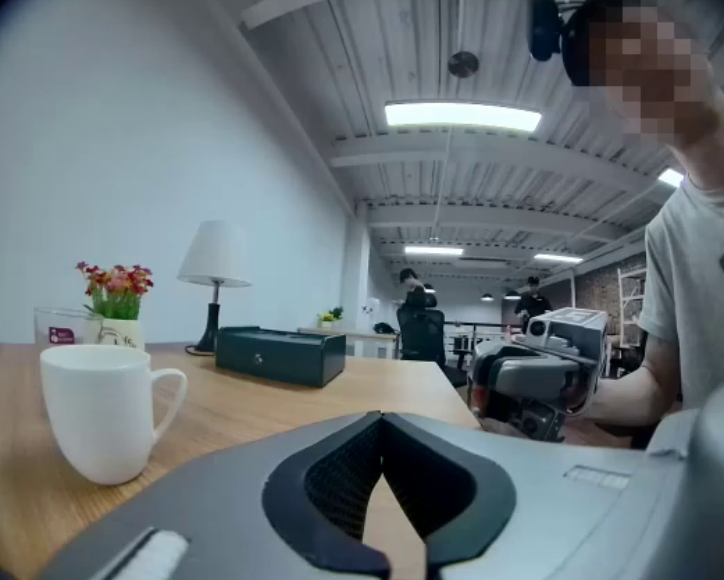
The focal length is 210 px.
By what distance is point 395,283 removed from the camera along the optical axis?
5368 millimetres

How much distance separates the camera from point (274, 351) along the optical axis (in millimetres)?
402

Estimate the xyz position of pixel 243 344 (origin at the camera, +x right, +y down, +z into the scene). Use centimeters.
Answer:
(-25.6, 11.5, 41.3)

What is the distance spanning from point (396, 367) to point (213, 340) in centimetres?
57.2

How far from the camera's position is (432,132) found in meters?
1.827

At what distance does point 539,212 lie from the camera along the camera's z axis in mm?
2588

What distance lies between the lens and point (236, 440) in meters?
0.176

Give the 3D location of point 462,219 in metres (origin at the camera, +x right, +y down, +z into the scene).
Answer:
(1.500, -1.084, 2.906)

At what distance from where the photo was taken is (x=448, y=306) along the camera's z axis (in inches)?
190.48

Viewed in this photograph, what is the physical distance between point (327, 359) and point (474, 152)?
7.657 feet

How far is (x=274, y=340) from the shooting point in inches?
16.11

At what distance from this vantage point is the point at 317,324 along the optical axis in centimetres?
221.2

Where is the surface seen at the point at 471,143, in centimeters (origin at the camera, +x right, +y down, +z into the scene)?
(107.8, -147.2, 171.7)

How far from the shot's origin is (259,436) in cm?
19.4
